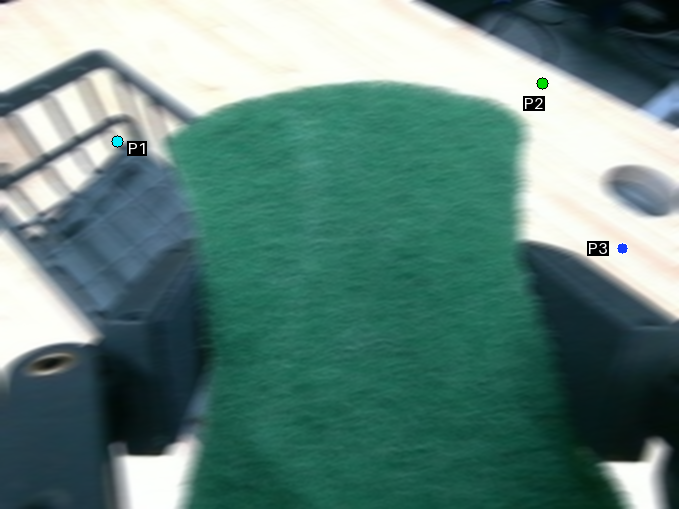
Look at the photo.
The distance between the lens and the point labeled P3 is 30.9 cm.
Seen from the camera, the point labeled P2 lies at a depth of 40.0 cm.
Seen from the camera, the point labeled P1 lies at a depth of 33.7 cm.
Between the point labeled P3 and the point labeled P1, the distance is 36.3 cm.
